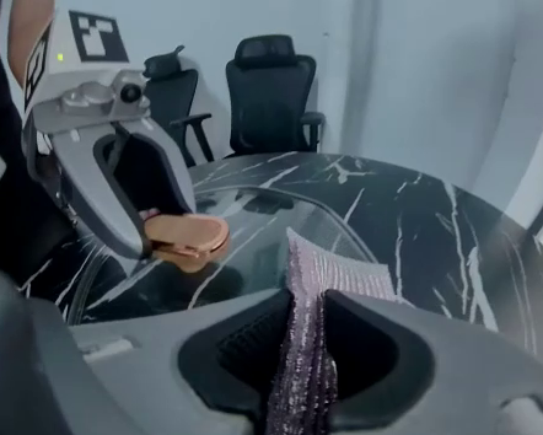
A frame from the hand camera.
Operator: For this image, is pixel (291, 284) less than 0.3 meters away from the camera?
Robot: Yep.
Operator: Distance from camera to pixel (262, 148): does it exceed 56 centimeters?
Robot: Yep.
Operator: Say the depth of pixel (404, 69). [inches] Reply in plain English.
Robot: In camera coordinates, pixel (404, 69) has a depth of 15.4 inches.
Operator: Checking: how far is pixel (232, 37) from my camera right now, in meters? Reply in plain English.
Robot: Looking through the camera, pixel (232, 37) is about 0.785 meters away.
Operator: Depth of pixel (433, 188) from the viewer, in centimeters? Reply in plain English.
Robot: Pixel (433, 188) lies at roughly 25.3 centimeters from the camera.
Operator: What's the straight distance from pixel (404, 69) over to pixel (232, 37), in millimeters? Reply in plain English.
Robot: In the real scene, pixel (404, 69) and pixel (232, 37) are separated by 948 millimeters, point to point.
